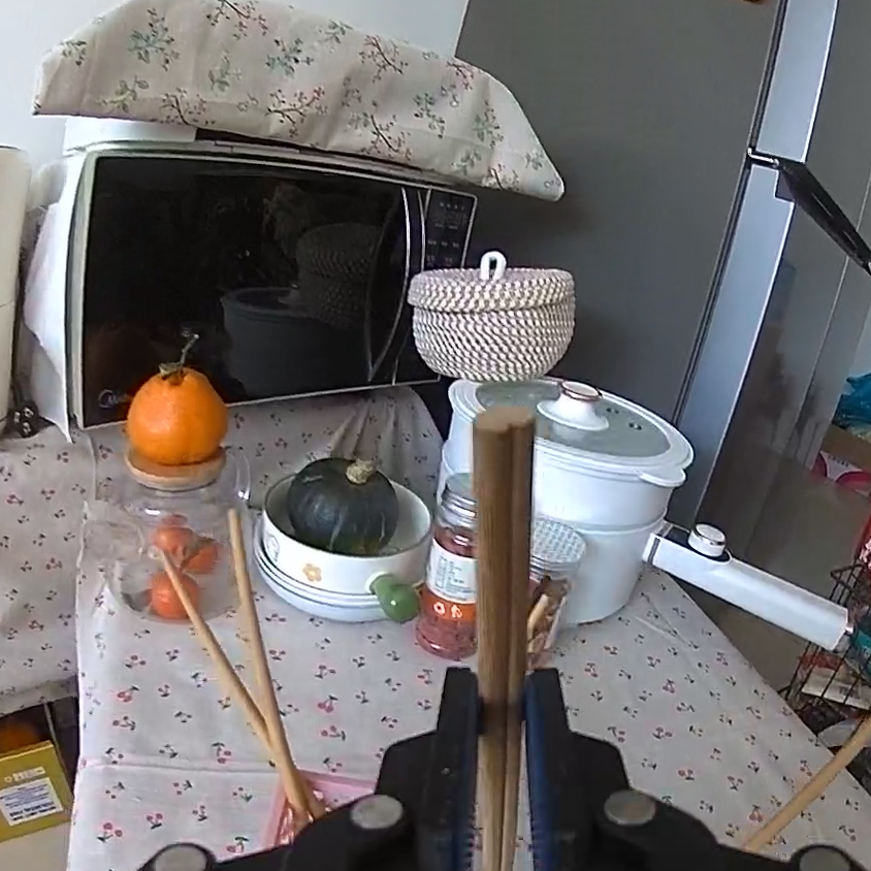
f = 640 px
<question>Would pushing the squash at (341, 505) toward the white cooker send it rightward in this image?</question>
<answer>yes</answer>
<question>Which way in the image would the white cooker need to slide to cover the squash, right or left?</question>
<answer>left</answer>
